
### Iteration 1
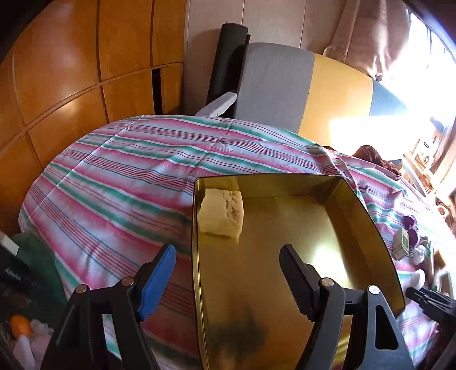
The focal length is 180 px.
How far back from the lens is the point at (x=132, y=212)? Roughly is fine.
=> Roughly 26 centimeters from the viewpoint.
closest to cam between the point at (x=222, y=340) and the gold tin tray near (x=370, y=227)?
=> the point at (x=222, y=340)
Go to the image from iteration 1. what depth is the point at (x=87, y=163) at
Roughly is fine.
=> 34 centimeters from the camera.
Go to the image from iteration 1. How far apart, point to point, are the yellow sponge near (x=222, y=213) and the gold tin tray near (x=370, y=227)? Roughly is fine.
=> About 24 centimeters, straight-line.

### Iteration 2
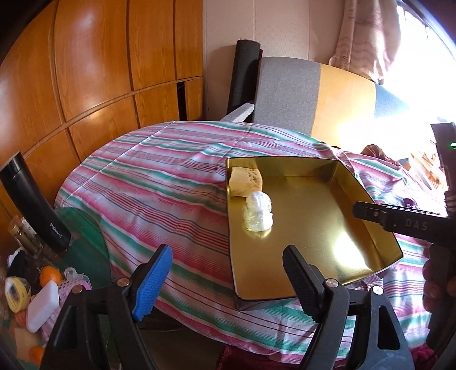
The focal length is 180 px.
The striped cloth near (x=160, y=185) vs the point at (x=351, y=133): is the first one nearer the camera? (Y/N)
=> Y

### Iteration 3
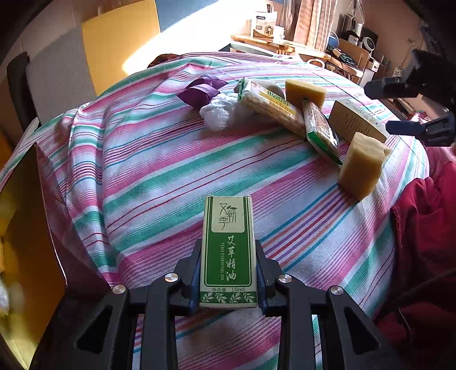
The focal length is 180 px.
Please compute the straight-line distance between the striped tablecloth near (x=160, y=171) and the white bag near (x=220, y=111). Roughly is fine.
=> That's roughly 9 centimeters.
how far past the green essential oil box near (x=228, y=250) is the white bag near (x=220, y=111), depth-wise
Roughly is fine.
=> Roughly 8 centimeters farther from the camera.
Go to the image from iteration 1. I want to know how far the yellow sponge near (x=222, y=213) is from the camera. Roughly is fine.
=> Roughly 23 centimeters from the viewpoint.
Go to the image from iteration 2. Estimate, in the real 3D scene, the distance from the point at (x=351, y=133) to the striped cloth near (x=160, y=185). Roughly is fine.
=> approx 106 centimeters
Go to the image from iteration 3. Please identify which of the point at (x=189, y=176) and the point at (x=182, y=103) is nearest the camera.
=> Going with the point at (x=189, y=176).
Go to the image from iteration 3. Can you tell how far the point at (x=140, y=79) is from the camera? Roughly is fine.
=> Depth: 27 centimeters.
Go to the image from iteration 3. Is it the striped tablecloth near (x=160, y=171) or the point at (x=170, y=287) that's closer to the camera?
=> It looks like the point at (x=170, y=287) is nearer.
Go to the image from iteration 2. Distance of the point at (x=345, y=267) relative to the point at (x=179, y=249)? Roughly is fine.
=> It's about 26 centimeters.
